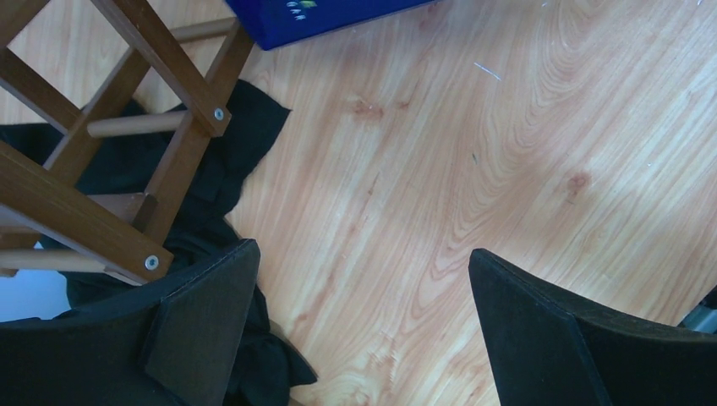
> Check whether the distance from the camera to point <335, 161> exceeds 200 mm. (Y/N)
Y
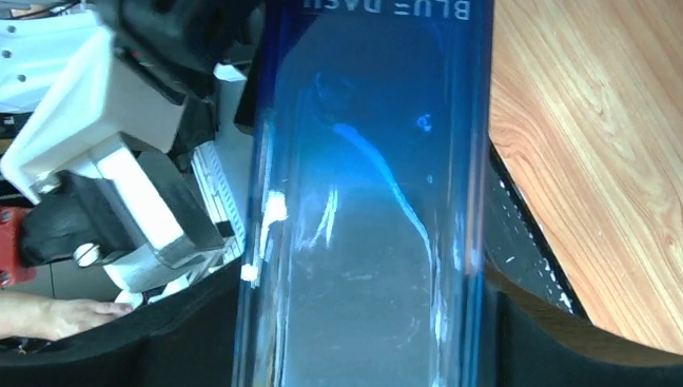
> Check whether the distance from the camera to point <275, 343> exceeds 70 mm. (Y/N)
Y
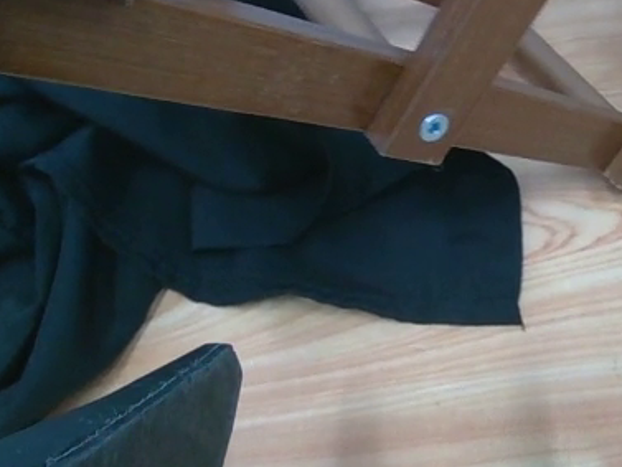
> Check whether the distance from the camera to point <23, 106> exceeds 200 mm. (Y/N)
Y
